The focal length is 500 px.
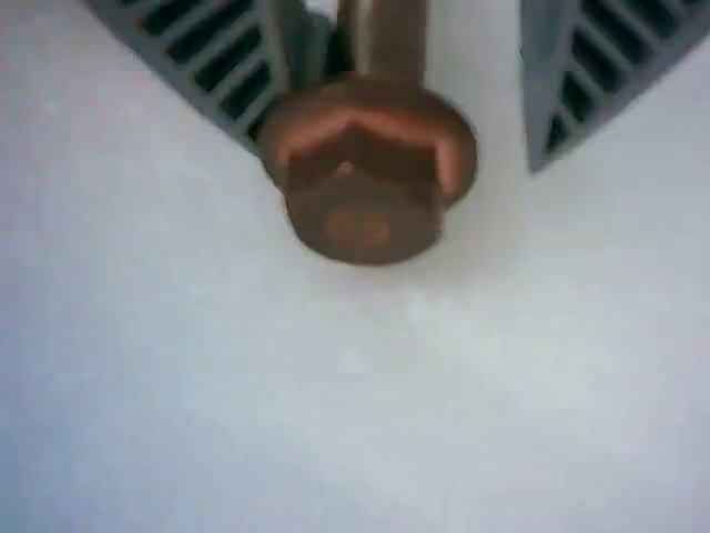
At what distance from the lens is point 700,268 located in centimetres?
11.7

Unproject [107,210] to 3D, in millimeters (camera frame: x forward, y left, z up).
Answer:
(104, 48, 10)

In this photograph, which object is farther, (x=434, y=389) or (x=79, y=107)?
(x=434, y=389)

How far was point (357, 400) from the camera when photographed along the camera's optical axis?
5.20 inches

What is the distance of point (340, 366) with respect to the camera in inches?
4.97

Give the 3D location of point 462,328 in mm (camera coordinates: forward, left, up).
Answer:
(122, -29, -16)

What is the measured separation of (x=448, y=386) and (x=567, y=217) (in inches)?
2.04

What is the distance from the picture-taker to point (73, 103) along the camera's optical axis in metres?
0.094

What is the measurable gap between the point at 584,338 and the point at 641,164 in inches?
1.74

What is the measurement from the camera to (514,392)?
0.133 m

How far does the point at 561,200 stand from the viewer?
10.7 cm

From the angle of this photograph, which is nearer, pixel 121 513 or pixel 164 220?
pixel 164 220

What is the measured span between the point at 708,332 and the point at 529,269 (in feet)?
0.173

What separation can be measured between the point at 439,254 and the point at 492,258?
1.2 centimetres

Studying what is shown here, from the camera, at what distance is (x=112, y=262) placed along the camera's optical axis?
109 millimetres

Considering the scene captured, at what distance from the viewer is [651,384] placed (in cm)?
13.4
